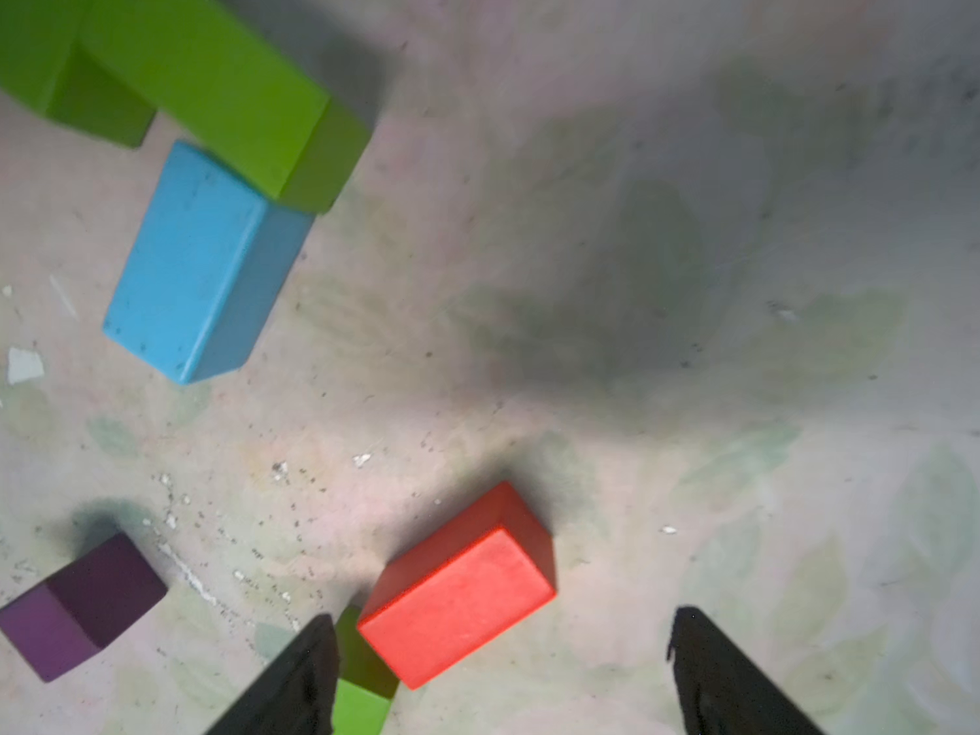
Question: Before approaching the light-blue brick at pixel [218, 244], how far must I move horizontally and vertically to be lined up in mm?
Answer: left 79 mm, then up 62 mm

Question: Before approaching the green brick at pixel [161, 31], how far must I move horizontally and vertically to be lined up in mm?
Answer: left 85 mm, then up 110 mm

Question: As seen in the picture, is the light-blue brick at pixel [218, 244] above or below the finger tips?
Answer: above

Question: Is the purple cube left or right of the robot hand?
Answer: left

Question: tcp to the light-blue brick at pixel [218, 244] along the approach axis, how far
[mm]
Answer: 63 mm

